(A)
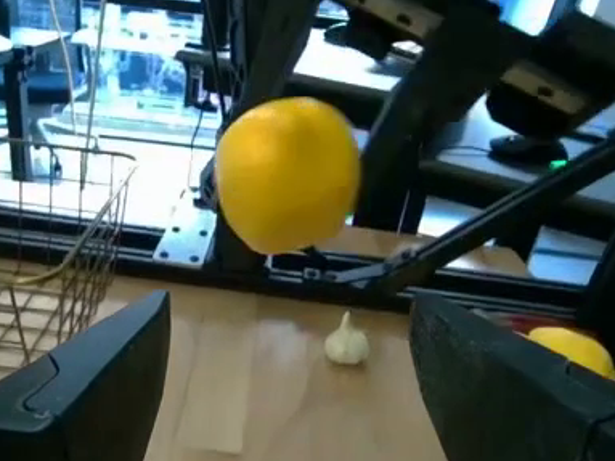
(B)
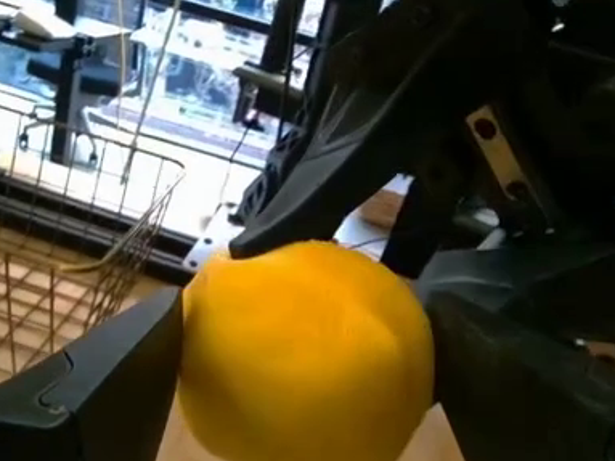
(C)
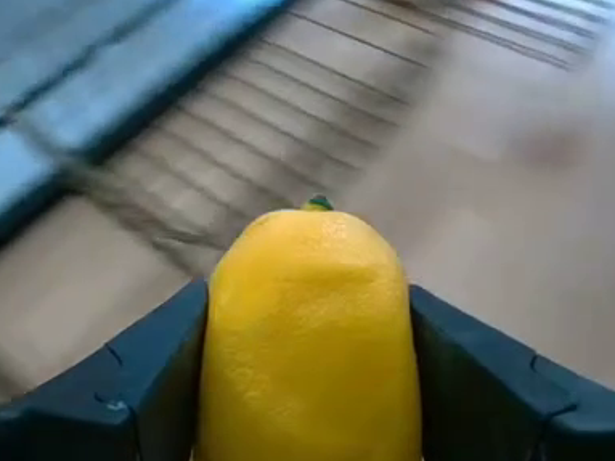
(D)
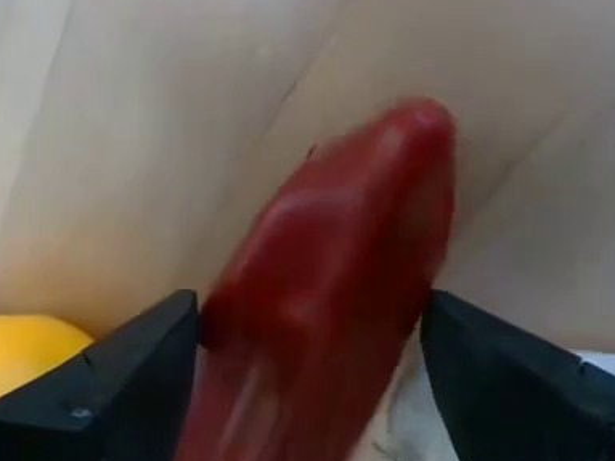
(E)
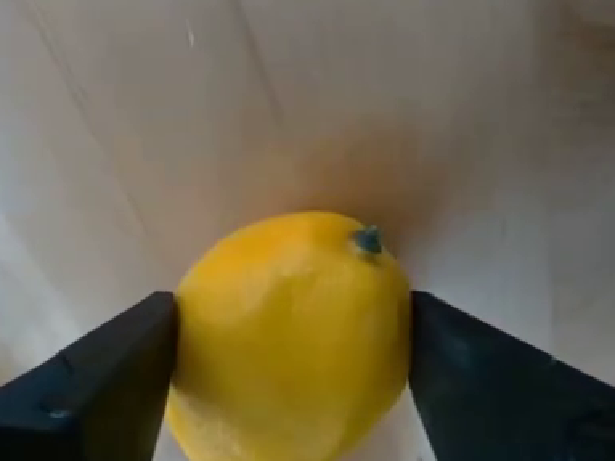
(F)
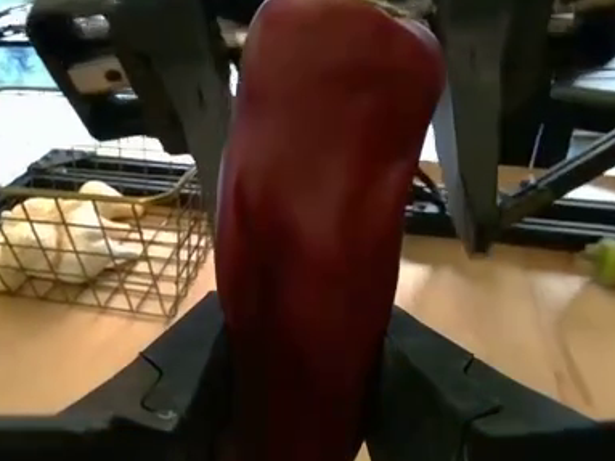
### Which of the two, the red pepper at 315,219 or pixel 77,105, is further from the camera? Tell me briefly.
It would be pixel 77,105.

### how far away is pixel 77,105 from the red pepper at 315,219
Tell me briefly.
Straight line: 4.7 in.

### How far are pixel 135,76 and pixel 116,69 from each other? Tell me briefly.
About 0.6 in, straight-line.

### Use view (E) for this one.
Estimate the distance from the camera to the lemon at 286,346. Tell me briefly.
I'd say 3.6 in.

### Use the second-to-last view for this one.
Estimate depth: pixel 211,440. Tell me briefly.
Roughly 3.9 in from the viewpoint.

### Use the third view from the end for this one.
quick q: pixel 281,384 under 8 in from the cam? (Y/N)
Y

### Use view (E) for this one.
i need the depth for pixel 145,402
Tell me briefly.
The depth is 3.1 in.

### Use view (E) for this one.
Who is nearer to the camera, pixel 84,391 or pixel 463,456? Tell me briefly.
That's pixel 84,391.

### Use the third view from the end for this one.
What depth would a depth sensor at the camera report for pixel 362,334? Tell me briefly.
It's about 4.1 in away.

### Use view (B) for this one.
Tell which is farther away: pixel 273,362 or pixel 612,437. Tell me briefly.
Pixel 273,362, it's more distant.

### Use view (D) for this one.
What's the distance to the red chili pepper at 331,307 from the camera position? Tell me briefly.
Maybe 3.8 in.

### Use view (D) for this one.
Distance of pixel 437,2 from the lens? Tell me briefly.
Close to 3.7 in.

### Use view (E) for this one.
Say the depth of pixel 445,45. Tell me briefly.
It's roughly 3.6 in from the lens.

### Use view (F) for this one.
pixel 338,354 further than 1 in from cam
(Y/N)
Y

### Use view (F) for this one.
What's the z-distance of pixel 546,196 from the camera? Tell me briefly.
19.0 in from the camera.

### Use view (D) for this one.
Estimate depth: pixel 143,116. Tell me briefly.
I'd say 4.3 in.

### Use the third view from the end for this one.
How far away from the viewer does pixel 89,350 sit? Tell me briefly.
Maybe 2.8 in.

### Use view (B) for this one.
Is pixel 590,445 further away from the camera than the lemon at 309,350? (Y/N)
N

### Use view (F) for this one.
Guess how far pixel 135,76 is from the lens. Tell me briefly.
It's roughly 5.9 in from the lens.

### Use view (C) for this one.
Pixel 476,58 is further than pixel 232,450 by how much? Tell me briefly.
The gap is 15.6 in.

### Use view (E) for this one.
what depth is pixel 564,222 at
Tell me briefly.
Maybe 4.2 in.

